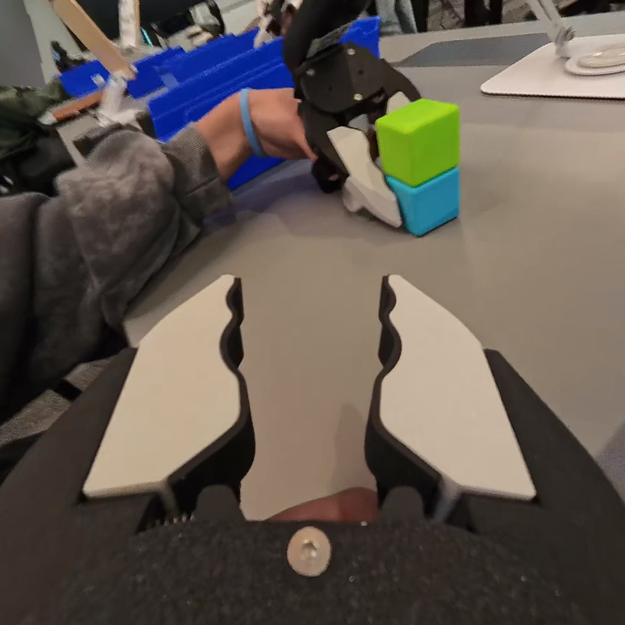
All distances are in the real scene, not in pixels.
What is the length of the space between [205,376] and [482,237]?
243 millimetres

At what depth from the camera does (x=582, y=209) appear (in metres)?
0.249

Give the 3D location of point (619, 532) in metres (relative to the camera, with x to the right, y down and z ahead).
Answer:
(0.048, 0.034, 0.056)

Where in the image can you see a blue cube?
(427, 201)

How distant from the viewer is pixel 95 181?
0.318 meters

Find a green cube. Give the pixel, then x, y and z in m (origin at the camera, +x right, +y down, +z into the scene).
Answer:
(418, 139), at (0.070, -0.115, 0.232)

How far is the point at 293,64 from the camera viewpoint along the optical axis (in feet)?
0.959

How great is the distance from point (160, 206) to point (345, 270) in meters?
0.182

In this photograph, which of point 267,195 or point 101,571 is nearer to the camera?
point 101,571

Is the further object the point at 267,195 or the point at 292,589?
the point at 267,195

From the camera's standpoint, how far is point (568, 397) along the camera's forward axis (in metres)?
0.168

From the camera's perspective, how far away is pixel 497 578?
0.047m

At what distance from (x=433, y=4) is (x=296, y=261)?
13.697 ft

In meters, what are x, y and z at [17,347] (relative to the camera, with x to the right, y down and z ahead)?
(-0.260, 0.030, 0.316)

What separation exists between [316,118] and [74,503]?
0.955 feet

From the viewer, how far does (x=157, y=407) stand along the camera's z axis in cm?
7.5

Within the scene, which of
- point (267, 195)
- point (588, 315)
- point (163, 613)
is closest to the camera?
point (163, 613)

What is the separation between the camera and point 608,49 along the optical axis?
0.389 metres

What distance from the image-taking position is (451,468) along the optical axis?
6.4 centimetres
